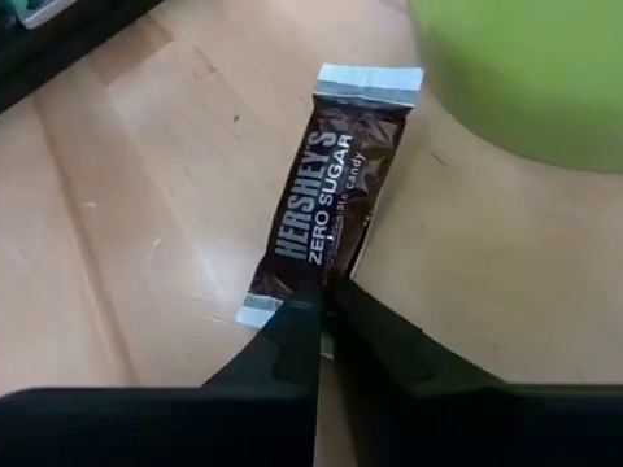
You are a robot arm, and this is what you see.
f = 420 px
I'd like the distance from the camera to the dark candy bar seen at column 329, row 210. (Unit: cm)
10.3 cm.
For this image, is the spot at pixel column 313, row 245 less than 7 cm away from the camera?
Nope.
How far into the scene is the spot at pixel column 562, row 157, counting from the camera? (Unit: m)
0.099 m.
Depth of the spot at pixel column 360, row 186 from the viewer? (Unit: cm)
10.3 cm.
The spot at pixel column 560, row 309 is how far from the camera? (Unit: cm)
8.6 cm.
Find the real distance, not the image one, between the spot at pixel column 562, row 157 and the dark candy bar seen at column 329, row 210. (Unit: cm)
5.5 cm.
